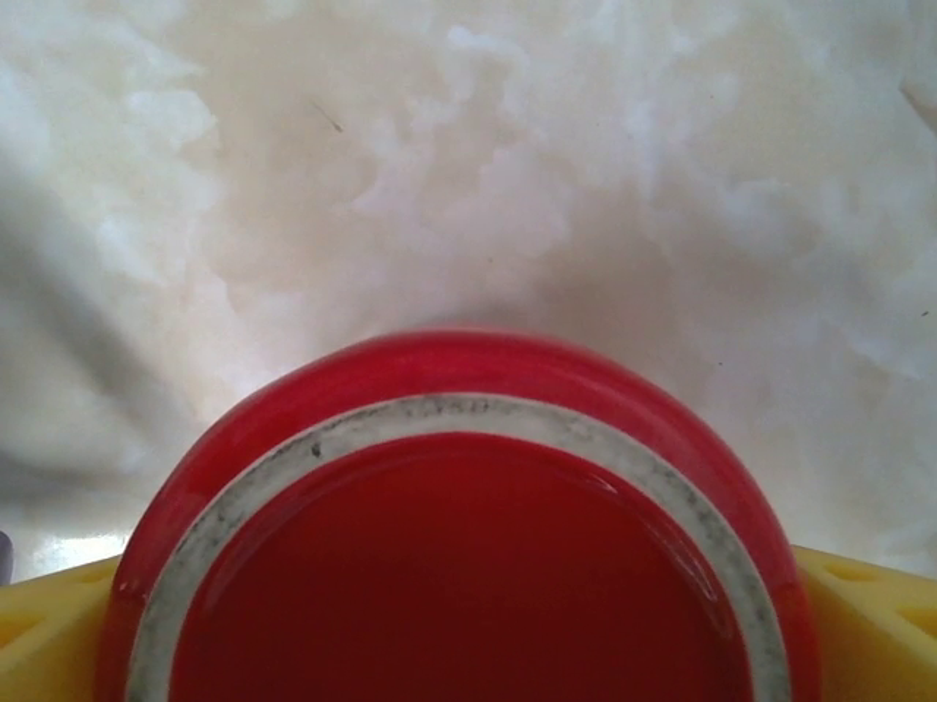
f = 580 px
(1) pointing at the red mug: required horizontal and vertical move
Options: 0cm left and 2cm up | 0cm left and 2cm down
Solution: 0cm left and 2cm up
